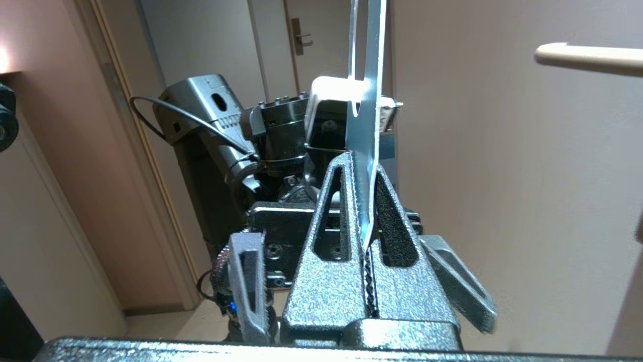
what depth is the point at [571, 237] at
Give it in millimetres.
371 millimetres

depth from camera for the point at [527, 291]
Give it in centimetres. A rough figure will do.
47 centimetres

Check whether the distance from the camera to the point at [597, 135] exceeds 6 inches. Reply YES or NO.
YES

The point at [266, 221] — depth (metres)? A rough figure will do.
0.19 metres

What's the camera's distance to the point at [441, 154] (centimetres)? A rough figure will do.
72 centimetres

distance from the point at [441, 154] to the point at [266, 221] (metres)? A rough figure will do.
0.61 metres

